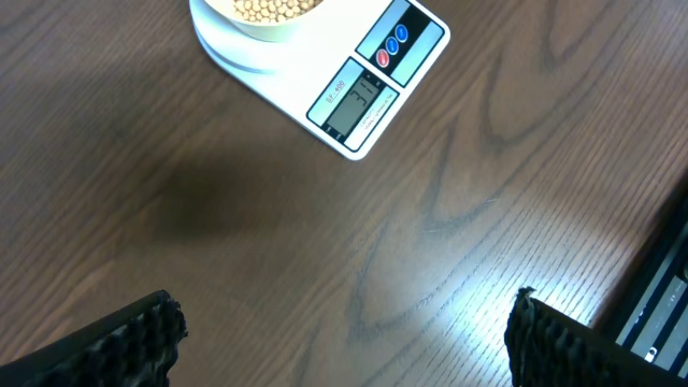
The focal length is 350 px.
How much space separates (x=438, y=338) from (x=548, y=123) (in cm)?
21.9

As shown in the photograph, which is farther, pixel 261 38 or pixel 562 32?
pixel 562 32

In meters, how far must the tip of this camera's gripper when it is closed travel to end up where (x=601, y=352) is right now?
0.058

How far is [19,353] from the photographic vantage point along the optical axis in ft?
0.992

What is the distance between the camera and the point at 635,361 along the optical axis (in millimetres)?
62

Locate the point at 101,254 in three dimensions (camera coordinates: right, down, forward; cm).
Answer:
(-22.1, 5.4, 31.1)

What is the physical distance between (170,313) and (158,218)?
251 millimetres

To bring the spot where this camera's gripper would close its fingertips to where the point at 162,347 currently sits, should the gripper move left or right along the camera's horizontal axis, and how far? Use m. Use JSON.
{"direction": "left", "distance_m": 0.048}

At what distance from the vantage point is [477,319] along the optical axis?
0.301 meters

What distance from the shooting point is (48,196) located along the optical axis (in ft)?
1.043

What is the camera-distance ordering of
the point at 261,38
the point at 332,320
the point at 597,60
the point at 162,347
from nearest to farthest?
the point at 162,347 → the point at 261,38 → the point at 332,320 → the point at 597,60

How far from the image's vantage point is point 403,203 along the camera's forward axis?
1.027ft

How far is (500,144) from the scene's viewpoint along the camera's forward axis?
31.8cm

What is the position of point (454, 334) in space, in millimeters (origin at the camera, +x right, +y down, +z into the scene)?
(92, 122, 300)

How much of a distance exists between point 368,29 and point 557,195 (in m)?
0.225

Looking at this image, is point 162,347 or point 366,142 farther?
point 366,142

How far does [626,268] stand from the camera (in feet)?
0.999

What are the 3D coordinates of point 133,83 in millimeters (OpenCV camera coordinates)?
(-203, -105, 329)

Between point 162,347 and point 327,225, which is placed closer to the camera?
point 162,347

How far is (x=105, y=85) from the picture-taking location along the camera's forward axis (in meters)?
0.329

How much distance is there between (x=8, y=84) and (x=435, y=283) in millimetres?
442

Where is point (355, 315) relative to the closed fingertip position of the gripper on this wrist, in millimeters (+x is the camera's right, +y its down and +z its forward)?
(8, 72, 208)

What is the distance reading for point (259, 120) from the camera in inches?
12.73

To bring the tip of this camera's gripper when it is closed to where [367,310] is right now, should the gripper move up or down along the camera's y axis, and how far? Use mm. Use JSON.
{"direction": "down", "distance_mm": 67}

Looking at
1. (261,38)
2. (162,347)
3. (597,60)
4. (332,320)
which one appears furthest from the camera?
(597,60)

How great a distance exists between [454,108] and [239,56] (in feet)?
0.641

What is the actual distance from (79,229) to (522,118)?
419 millimetres
